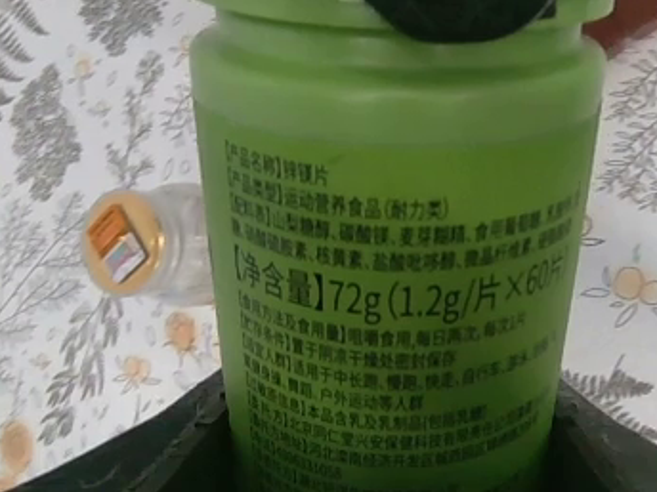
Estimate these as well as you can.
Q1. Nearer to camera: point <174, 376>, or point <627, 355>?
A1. point <627, 355>

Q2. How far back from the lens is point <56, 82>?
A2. 43.2 centimeters

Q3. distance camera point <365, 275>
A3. 8.0 centimeters

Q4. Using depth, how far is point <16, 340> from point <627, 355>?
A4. 34.2 centimeters

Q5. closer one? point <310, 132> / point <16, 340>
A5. point <310, 132>

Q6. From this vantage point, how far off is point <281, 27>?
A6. 7.5 centimeters

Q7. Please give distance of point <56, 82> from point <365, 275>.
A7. 39.6 centimeters

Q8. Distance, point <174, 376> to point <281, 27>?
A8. 33.5 centimeters

